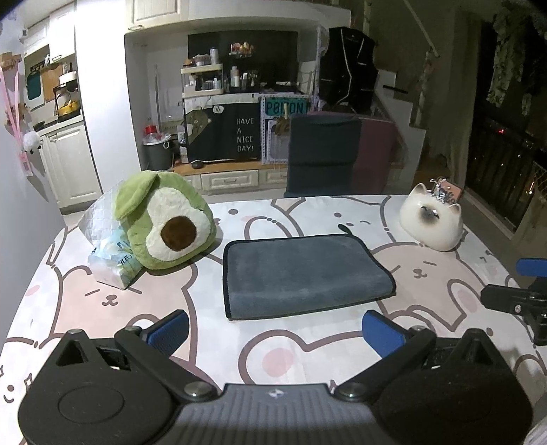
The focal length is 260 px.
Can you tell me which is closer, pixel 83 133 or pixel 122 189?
pixel 122 189

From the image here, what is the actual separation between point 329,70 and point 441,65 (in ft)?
5.274

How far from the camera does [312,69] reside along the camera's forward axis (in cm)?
183.4

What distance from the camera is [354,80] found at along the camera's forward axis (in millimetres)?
1786

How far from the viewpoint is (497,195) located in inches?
81.49

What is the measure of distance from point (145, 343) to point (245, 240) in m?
0.460

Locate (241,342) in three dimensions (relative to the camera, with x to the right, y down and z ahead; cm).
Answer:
(-4.9, 17.6, 35.9)

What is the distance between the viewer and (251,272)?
0.467m

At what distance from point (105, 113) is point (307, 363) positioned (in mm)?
2183

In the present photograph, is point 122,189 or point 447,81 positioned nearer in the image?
point 122,189

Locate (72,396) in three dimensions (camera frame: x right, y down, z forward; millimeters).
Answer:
(-51, 42, 40)

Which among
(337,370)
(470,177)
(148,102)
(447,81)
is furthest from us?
(470,177)

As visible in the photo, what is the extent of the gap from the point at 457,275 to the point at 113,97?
2.267 meters

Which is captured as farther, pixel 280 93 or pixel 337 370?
pixel 280 93

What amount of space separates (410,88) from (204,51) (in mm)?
1829

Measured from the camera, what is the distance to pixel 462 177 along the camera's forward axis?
244.8 centimetres

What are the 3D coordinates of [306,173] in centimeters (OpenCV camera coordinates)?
(17.0, -25.5, 134.4)

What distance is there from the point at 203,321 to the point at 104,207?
28.0cm

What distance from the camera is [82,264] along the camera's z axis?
477mm

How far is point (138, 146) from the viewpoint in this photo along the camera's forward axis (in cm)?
190.5

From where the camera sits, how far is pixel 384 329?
10.9 centimetres

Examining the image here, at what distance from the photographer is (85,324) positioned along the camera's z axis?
13.96 inches

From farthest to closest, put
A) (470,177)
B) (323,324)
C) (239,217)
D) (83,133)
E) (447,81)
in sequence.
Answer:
(470,177) > (447,81) > (83,133) > (239,217) > (323,324)
